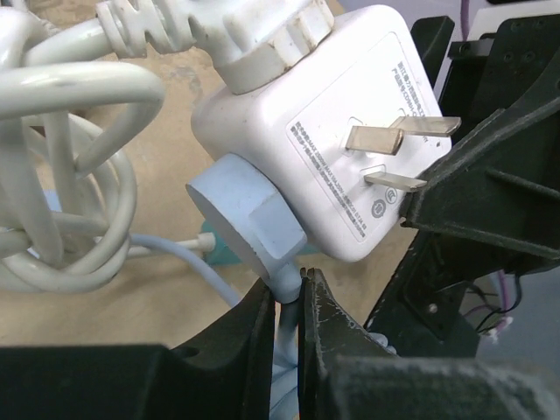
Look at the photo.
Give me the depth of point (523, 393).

approx. 1.2 inches

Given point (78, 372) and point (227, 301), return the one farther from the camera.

point (227, 301)

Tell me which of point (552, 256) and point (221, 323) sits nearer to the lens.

point (221, 323)

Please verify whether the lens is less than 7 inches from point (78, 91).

yes

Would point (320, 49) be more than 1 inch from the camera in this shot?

yes

